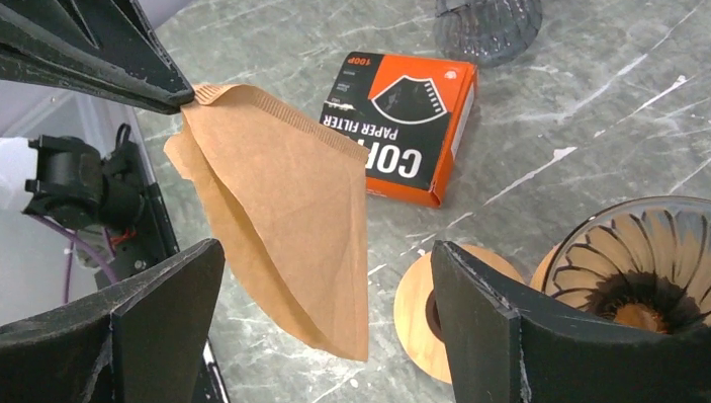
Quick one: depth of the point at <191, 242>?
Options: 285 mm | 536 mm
536 mm
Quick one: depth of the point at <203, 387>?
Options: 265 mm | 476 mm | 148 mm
476 mm
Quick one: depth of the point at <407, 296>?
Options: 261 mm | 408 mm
408 mm
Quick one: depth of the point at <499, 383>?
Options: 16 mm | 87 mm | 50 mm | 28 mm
87 mm
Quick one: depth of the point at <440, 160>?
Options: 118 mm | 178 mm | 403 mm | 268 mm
403 mm
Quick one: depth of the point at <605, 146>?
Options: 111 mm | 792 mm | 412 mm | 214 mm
412 mm
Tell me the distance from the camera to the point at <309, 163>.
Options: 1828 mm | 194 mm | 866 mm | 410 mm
194 mm
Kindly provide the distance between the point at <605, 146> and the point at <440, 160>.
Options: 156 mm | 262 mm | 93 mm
156 mm
